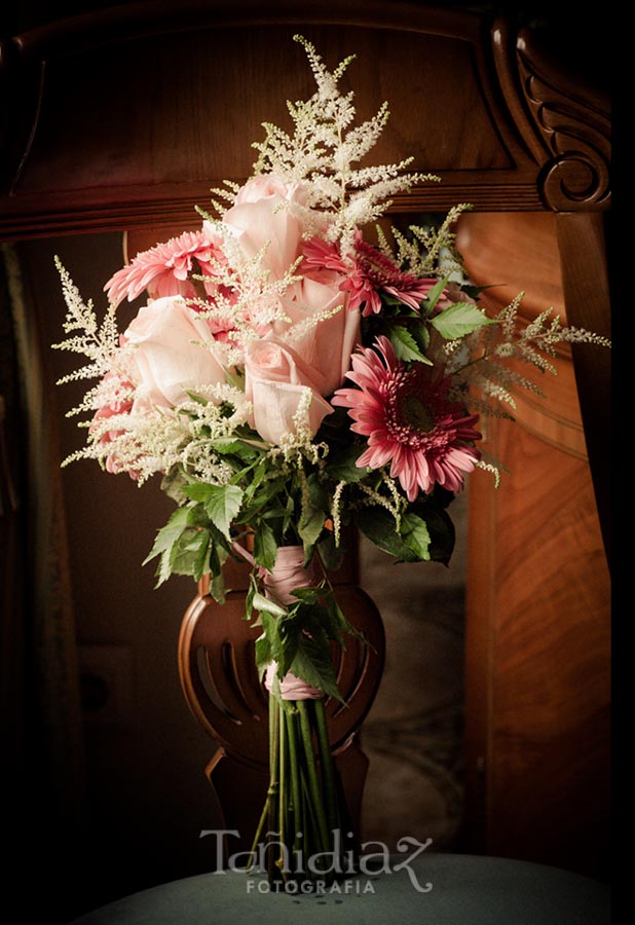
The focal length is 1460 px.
Not the length, the width: how wide is the white astilbe sprig at (334, 155)? I need it in cm.

8.3

Estimate the flower bouquet at (303, 407)'s real width, not how big it looks in the image. I need it in cm.

30.6

Check the length of the flower bouquet at (303, 407). I need it in cm.

47.6

Estimate the true distance between the pink satin ribbon at (284, 595) and the white astilbe sprig at (334, 155). I need it in cm.

26.4

What's the real length of the pink satin ribbon at (284, 595), longest dimension? I need it in cm.

9.2

